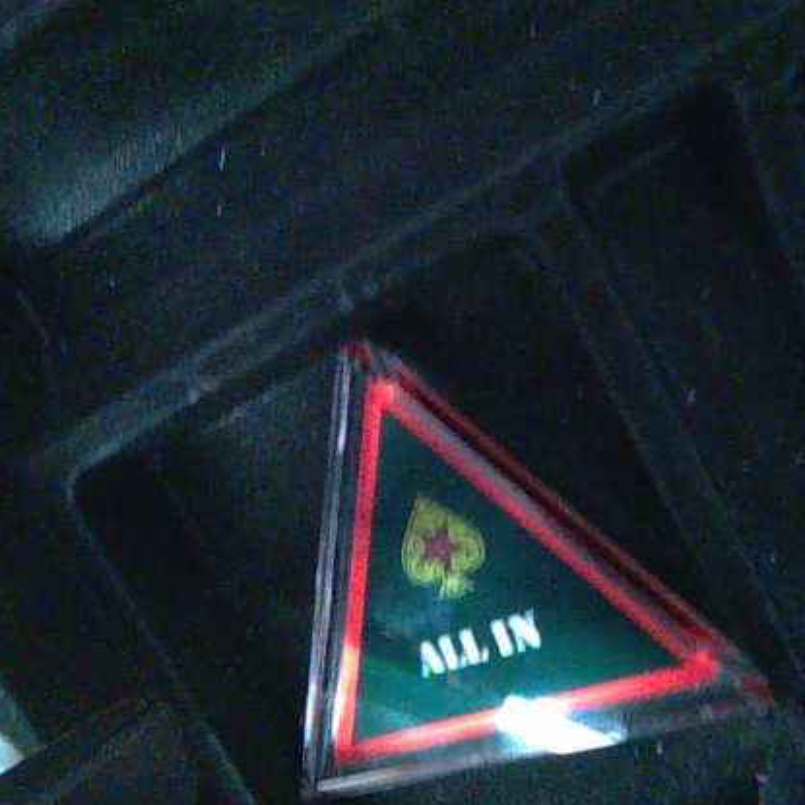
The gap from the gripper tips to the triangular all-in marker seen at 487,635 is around 16 millimeters.
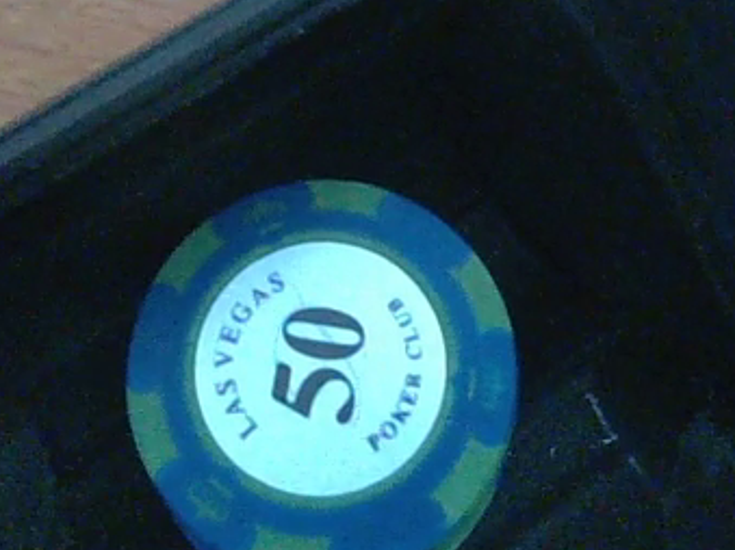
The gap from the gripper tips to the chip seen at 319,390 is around 14 millimeters.
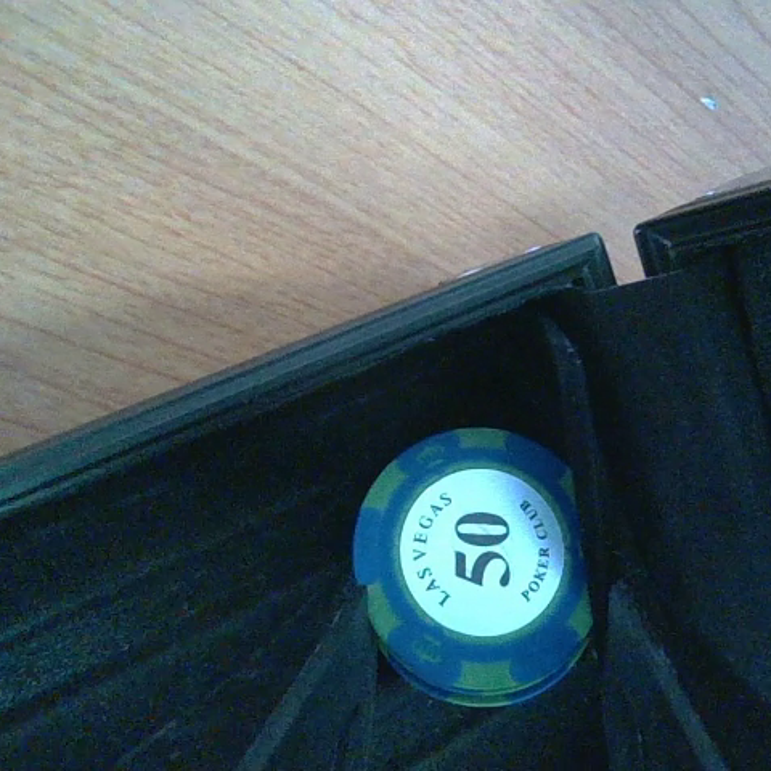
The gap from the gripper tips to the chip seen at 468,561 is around 12 millimeters.
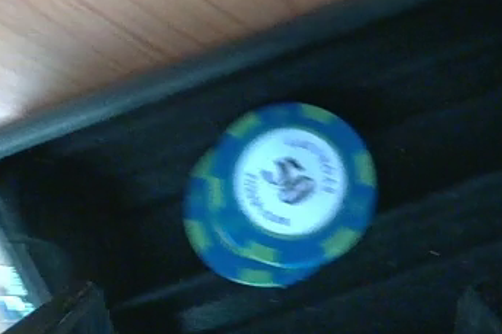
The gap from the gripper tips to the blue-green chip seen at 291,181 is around 45 millimeters.
